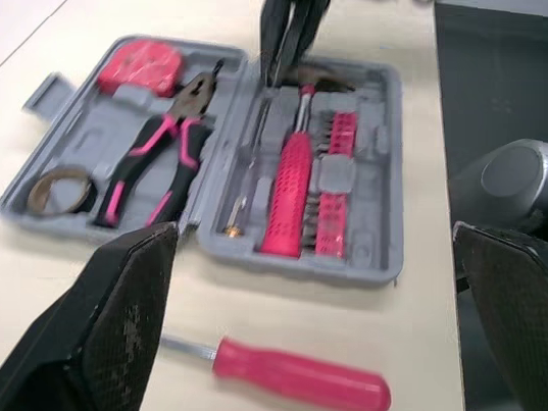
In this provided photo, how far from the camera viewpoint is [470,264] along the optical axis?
9.3 centimetres

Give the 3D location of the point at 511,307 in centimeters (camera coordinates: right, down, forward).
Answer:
(4.7, 2.0, 7.7)

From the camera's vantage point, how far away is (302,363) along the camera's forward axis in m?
0.19

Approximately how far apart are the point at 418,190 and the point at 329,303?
102 millimetres

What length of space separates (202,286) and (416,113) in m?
0.21

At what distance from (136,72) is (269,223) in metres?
0.18

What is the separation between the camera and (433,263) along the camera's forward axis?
0.24 meters

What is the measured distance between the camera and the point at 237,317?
0.22 meters

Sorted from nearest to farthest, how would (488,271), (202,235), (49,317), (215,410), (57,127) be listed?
(49,317)
(488,271)
(215,410)
(202,235)
(57,127)

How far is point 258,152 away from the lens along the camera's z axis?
0.28 meters

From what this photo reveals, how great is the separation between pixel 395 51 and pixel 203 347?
29.8 centimetres

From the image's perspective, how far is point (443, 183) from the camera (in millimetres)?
269

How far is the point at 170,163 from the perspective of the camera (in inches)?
10.95

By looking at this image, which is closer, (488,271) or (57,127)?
(488,271)

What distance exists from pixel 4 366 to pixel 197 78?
0.958 feet

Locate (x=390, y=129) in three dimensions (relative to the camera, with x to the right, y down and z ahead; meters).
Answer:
(0.083, -0.055, 0.281)

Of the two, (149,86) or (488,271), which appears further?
(149,86)

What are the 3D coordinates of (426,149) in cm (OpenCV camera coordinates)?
(11.1, -4.1, 28.5)

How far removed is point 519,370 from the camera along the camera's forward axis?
7.4 cm

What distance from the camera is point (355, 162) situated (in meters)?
0.27

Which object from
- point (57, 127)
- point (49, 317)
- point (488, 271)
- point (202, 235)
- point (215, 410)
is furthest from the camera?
point (57, 127)

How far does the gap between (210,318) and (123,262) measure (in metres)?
0.16

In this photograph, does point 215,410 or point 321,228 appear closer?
point 215,410
